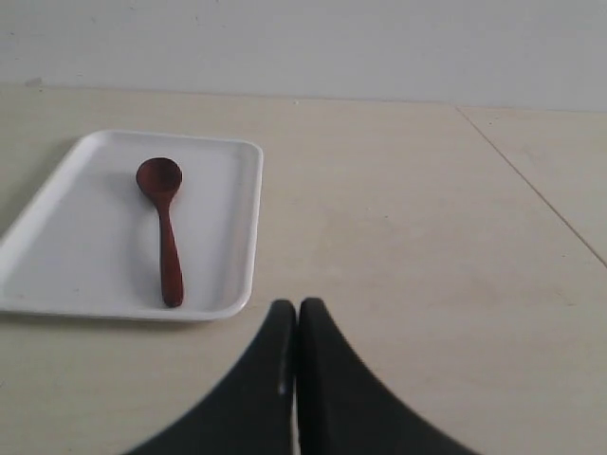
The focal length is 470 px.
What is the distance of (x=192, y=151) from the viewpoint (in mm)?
523

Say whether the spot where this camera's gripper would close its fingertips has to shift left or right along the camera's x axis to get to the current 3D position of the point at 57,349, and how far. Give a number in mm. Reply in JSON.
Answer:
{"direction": "left", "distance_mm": 157}

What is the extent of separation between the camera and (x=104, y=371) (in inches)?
11.58

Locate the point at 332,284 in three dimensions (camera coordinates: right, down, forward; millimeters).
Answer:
(24, 63, 373)

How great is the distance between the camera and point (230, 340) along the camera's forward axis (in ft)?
1.05

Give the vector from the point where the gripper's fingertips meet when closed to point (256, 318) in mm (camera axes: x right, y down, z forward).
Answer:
(-32, 50, 218)

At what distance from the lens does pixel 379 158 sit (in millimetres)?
551

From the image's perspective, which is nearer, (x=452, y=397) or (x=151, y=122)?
(x=452, y=397)

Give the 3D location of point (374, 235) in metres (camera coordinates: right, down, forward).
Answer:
(0.067, 0.027, 0.430)

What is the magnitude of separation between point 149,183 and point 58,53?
11.21 inches

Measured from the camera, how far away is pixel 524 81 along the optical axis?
2.262 ft

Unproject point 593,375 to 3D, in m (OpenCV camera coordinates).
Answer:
(0.201, 0.117, 0.324)

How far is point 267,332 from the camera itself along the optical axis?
9.7 centimetres

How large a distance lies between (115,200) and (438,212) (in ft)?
1.03

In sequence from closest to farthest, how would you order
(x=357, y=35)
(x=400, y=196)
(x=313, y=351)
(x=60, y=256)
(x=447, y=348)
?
(x=313, y=351), (x=447, y=348), (x=60, y=256), (x=400, y=196), (x=357, y=35)

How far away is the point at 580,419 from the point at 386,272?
0.16 meters

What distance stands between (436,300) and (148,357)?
0.712 ft

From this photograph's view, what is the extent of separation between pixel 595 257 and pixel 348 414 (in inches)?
17.71

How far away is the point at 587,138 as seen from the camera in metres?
0.65

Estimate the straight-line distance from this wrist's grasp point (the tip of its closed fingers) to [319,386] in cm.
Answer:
4.2

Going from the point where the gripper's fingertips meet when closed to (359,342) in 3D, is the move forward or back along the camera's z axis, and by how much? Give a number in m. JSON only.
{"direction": "forward", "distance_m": 0.209}

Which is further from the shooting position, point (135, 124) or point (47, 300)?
point (135, 124)

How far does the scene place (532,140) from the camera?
0.63 m

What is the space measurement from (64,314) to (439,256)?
30.0 cm

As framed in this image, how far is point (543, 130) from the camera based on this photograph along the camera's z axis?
659mm

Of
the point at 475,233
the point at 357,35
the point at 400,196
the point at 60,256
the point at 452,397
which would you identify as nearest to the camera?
the point at 452,397

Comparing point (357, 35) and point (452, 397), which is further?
point (357, 35)
